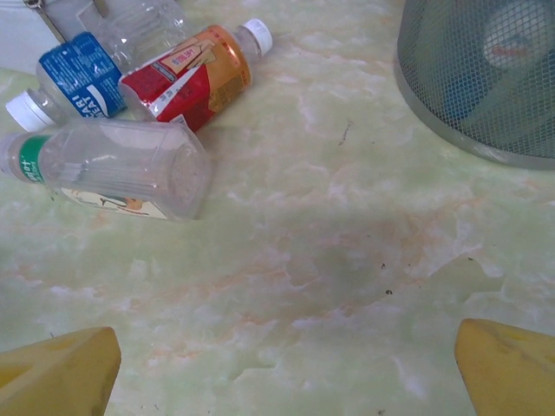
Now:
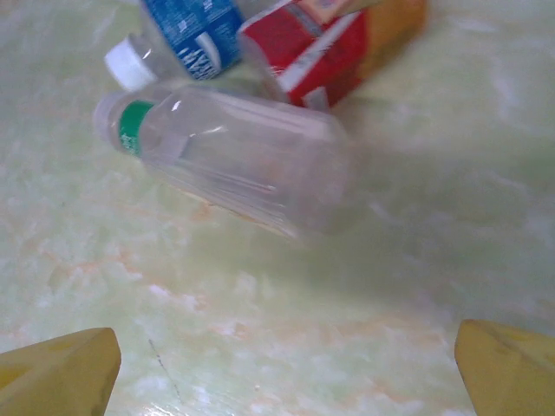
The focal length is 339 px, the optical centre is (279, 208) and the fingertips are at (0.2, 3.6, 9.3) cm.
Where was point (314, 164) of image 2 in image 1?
[176, 155]
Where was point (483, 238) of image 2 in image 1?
[305, 204]
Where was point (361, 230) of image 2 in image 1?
[223, 213]
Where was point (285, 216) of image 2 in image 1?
[164, 201]
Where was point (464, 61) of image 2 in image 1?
[281, 100]
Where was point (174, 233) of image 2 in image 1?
[73, 241]
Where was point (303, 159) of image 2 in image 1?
[168, 153]
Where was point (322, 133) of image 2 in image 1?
[179, 135]
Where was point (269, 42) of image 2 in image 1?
[139, 86]
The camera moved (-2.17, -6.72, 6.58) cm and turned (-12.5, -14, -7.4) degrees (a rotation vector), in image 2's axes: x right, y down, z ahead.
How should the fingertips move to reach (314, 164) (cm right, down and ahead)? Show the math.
In image 1: (176, 155)
Lens distortion: small
Without the rotation = (176, 155) rotated by (12.5, 14, 7.4) degrees = (271, 71)
Shift in y = 71 - 164 = -93 px
Pixels from centre = 71 - 208 = -137 px
Depth = (focal length * move down - pixels from centre * move ahead) / shift = (339 * (-6.72) - (-137) * 6.58) / (-93) = (-2278.08 - (-901.46)) / (-93) = -1376.62 / (-93) = 14.8 cm
Right of the camera = (x - centre x) * depth / focal length = (314 - 279) * 14.8 / 339 = 1.5 cm
Down from the camera = (y - centre y) * depth / focal length = (164 - 208) * 14.8 / 339 = -1.9 cm
From the fingertips = (right, down, depth) - fingertips = (1.5, -1.9, 14.8) - (0.2, 3.6, 9.3) = (1.3, -5.5, 5.5) cm
Between the fingers? no
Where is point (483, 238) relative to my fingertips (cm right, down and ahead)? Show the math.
In image 1: (305, 204)
Lens distortion: small
Without the rotation = (305, 204) rotated by (12.5, 14, 7.4) degrees = (399, 136)
Shift in y = 136 - 238 = -102 px
Pixels from centre = 136 - 208 = -72 px
Depth = (focal length * move down - pixels from centre * move ahead) / shift = (339 * (-6.72) - (-72) * 6.58) / (-102) = (-2278.08 - (-473.76)) / (-102) = -1804.32 / (-102) = 17.7 cm
Right of the camera: about 10.8 cm
Down from the camera: about 1.6 cm
From the fingertips = (right, down, depth) - fingertips = (10.8, 1.6, 17.7) - (0.2, 3.6, 9.3) = (10.6, -2.0, 8.4) cm
Between the fingers? no
